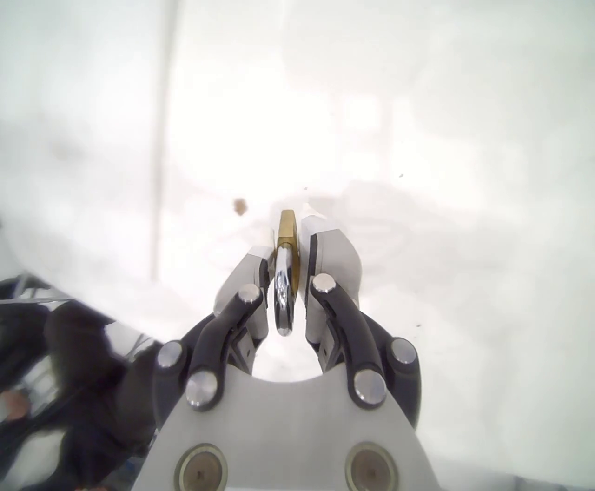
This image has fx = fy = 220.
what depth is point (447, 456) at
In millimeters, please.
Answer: It's about 242mm away.
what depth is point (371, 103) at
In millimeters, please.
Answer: It's about 116mm away.
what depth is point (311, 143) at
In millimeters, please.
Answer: It's about 134mm away.
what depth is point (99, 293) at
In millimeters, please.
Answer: It's about 294mm away.
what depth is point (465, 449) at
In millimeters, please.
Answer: It's about 227mm away.
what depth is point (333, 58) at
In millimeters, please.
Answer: It's about 112mm away.
